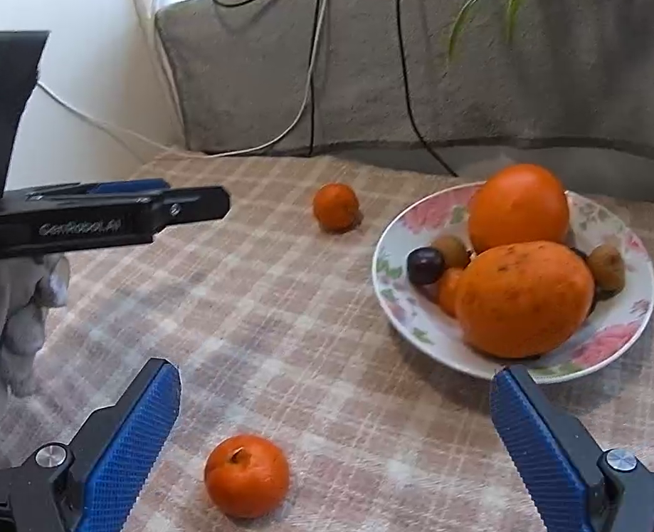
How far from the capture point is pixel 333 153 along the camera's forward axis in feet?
1.555

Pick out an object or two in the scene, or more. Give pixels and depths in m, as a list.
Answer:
- floral plate (632, 309): 0.203 m

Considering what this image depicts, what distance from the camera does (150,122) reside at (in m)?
0.534

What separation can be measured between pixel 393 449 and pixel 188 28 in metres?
0.488

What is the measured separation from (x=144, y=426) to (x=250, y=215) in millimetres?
323

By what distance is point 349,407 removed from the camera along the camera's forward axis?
0.754 ft

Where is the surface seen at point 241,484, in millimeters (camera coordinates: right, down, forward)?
(-37, 95, 172)

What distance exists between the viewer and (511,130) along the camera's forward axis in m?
0.361

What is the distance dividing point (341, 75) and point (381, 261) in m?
0.234

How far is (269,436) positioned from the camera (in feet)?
0.730

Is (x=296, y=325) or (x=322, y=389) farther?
(x=296, y=325)

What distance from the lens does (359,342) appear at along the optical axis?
266 mm

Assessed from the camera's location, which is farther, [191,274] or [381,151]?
[381,151]

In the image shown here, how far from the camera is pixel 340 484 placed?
0.638 feet

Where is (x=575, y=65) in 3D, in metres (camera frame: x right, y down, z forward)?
(0.206, -0.164, 0.293)

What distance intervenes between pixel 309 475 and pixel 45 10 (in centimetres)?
52.1

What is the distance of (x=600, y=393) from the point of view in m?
0.199
